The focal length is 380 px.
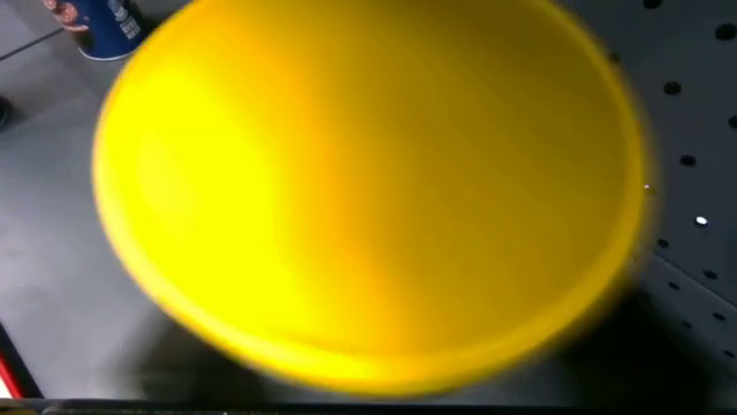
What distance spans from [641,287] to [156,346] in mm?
296

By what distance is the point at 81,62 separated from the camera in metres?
0.349

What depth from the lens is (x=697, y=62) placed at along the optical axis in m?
0.141

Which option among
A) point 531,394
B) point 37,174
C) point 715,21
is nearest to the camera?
point 715,21

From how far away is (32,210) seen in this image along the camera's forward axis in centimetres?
27.3

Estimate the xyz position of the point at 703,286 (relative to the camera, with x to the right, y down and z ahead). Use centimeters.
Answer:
(18.0, 4.1, 19.9)

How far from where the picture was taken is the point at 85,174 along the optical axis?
0.289m

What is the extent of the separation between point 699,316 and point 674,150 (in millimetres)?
111

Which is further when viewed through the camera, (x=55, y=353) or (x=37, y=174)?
(x=37, y=174)

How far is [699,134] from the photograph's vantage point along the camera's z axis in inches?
6.11

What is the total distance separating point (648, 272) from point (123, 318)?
1.041ft

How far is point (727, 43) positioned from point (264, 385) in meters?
0.258

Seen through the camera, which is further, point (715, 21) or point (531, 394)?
point (531, 394)

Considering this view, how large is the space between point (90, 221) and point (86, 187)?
3.2cm

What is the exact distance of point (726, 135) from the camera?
14.9 centimetres

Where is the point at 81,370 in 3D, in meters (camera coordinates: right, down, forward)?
(-0.165, 0.095, 0.221)

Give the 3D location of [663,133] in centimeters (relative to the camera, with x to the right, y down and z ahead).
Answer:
(13.2, -3.3, 16.5)

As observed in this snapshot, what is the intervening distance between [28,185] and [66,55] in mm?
146

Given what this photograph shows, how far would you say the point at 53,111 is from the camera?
1.052ft

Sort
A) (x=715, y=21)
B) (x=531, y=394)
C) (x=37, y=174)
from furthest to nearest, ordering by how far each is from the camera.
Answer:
1. (x=37, y=174)
2. (x=531, y=394)
3. (x=715, y=21)

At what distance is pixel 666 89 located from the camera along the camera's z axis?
155 mm

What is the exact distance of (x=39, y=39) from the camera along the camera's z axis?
367 millimetres

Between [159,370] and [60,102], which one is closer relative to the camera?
[159,370]
